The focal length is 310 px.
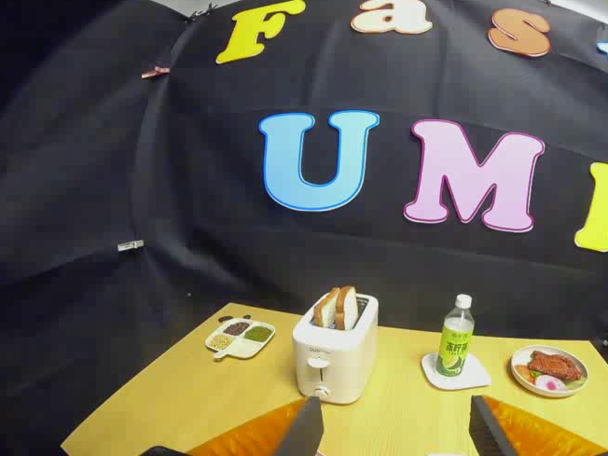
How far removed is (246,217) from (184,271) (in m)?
0.380

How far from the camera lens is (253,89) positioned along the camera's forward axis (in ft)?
3.076

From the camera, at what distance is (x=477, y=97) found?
68.8 cm

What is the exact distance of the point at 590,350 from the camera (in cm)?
48.8

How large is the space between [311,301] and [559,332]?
32.62 inches

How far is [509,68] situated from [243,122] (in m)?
0.831

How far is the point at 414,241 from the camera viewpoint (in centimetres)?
80.7

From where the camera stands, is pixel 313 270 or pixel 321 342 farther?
pixel 313 270

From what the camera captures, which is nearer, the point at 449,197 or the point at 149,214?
the point at 449,197

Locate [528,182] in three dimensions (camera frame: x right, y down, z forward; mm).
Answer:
(583, -174, 661)

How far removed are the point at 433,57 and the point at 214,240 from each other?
96.5 centimetres

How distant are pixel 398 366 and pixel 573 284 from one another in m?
0.614

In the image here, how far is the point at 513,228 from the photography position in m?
0.693

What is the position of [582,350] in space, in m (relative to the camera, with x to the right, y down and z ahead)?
(0.731, 0.358, 0.500)

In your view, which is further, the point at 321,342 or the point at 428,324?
the point at 428,324

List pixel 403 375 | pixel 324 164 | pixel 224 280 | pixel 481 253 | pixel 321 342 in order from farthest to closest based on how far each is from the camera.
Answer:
pixel 224 280 → pixel 324 164 → pixel 481 253 → pixel 403 375 → pixel 321 342

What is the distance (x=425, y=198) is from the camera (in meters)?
0.779

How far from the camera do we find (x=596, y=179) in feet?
1.877

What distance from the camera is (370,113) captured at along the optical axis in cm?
80.8

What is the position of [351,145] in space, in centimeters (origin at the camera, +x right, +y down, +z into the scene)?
(11.8, -27.2, 84.0)

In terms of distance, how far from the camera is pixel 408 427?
0.404 m

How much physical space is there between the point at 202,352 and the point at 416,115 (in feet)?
3.030

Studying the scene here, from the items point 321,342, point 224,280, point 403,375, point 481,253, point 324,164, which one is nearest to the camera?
point 321,342
